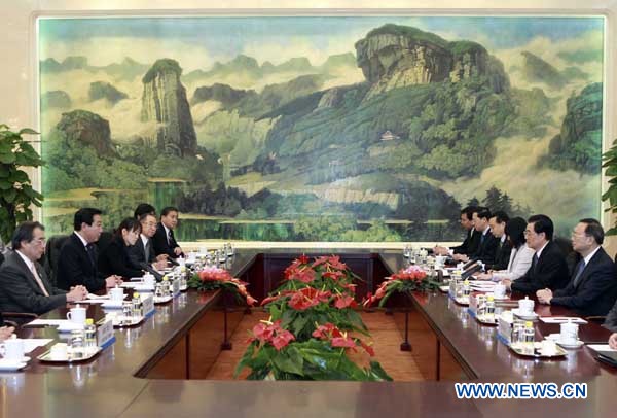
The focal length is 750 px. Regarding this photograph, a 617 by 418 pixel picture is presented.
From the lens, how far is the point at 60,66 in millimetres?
9242

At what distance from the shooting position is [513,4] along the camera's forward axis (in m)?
9.05

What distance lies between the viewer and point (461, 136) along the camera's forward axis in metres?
9.19

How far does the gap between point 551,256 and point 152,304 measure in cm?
284

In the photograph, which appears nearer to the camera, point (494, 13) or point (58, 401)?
point (58, 401)

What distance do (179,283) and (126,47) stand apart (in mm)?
5074

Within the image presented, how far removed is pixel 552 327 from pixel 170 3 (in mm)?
6851

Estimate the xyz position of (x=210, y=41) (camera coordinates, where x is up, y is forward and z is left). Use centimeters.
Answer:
(206, 923, 121)

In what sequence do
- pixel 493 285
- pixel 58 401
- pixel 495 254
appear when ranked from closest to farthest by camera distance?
1. pixel 58 401
2. pixel 493 285
3. pixel 495 254

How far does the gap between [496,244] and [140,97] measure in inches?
183

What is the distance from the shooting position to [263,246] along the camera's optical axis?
30.5 feet

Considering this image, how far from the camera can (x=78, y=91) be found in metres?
9.27

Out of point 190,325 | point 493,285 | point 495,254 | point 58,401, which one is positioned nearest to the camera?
point 58,401

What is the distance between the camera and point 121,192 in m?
9.29

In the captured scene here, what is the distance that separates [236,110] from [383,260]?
2933 millimetres

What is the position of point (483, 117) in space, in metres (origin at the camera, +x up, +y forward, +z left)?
(1.11, 9.17, -2.14)

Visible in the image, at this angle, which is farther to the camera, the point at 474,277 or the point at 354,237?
the point at 354,237

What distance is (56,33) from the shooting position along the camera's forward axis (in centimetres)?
920

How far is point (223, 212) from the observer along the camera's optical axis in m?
9.34

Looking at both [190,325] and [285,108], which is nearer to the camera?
[190,325]

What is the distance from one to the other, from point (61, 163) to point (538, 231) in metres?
6.24

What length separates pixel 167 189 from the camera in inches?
366

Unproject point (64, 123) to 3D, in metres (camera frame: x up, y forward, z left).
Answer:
(1.06, 9.27, 3.02)
